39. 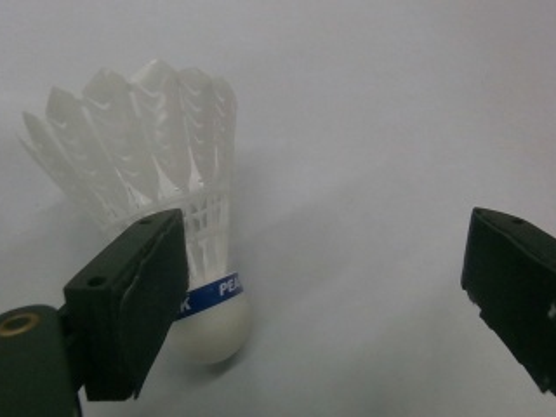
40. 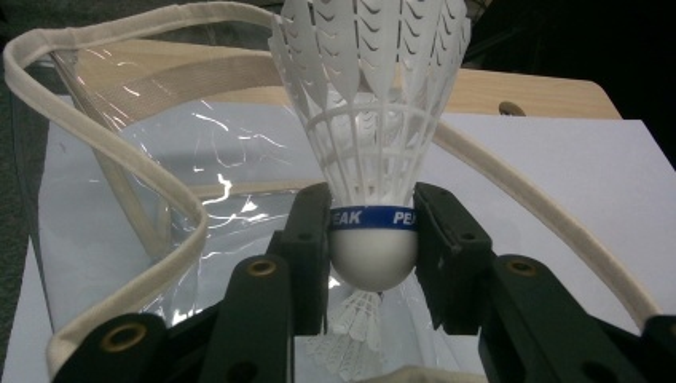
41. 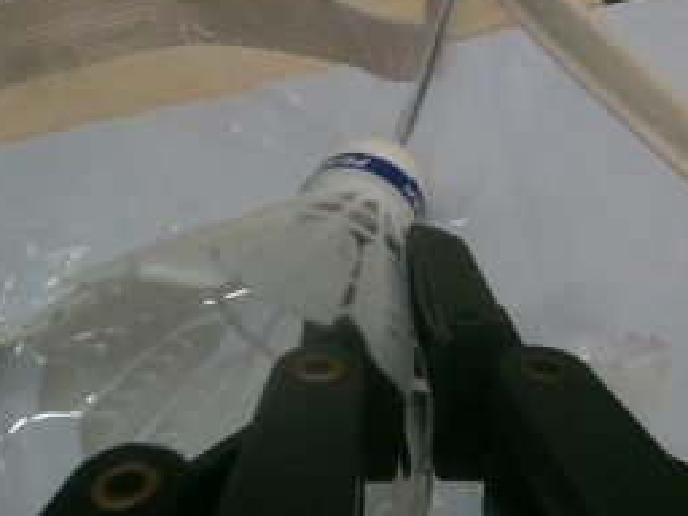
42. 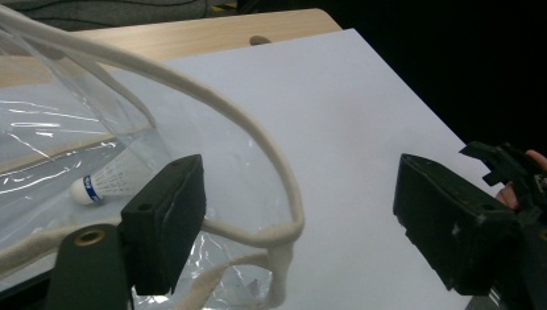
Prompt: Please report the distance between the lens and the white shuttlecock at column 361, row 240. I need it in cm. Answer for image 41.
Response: approx. 11.1 centimetres

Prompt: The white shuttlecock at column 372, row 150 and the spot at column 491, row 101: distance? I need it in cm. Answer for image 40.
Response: approx. 49.2 centimetres

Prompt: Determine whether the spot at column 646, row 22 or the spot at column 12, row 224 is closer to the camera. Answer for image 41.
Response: the spot at column 12, row 224

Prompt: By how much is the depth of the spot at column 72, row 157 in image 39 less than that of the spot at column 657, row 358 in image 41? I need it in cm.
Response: 18.2 centimetres

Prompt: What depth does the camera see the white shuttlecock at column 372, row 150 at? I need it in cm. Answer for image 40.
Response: approx. 9.0 centimetres

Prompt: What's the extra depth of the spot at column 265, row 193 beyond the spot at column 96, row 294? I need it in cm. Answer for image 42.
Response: approx. 30.4 centimetres

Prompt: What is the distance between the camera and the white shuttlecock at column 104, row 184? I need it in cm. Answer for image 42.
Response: approx. 28.4 centimetres

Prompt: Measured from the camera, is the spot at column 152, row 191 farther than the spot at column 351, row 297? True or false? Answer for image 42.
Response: false

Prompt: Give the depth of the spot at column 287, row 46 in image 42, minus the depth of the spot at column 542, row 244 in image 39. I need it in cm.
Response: 45.1 centimetres

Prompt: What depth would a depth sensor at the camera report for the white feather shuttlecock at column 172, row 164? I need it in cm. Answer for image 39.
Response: approx. 8.2 centimetres

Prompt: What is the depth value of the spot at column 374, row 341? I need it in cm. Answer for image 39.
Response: approx. 13.0 centimetres

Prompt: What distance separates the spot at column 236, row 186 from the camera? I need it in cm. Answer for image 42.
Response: approx. 34.1 centimetres

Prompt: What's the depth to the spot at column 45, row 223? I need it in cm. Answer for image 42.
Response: approx. 25.4 centimetres

